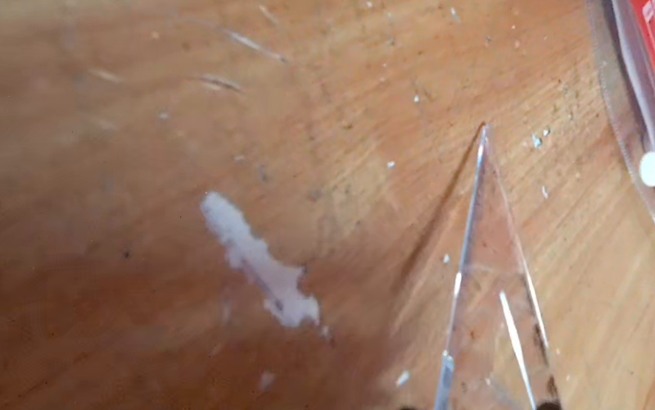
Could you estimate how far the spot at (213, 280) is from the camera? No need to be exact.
92 millimeters
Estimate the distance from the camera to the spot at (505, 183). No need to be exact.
141 millimeters
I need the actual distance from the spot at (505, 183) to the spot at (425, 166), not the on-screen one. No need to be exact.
32 millimeters
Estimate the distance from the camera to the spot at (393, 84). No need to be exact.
116 millimeters
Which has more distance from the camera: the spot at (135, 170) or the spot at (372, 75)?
the spot at (372, 75)
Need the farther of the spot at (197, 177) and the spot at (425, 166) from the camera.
the spot at (425, 166)
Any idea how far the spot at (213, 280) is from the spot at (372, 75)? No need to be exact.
47 millimeters
